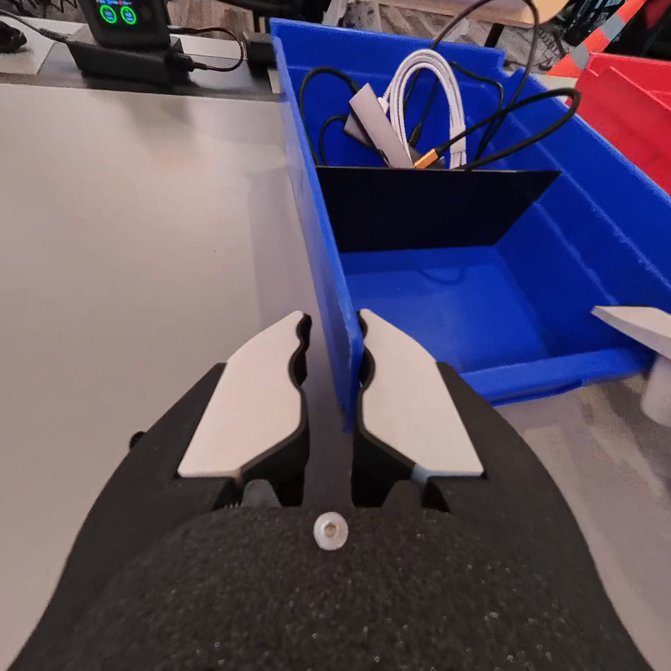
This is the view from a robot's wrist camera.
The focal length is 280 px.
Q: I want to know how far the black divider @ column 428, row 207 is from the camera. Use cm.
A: Maybe 21.7 cm.
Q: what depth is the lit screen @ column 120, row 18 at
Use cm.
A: I'd say 29.2 cm.
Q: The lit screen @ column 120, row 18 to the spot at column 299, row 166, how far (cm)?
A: ~33.7 cm
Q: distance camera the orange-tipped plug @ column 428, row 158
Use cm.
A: Maybe 25.2 cm.
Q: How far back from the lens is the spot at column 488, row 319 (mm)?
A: Looks like 233 mm.
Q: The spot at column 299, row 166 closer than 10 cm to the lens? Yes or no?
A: No.
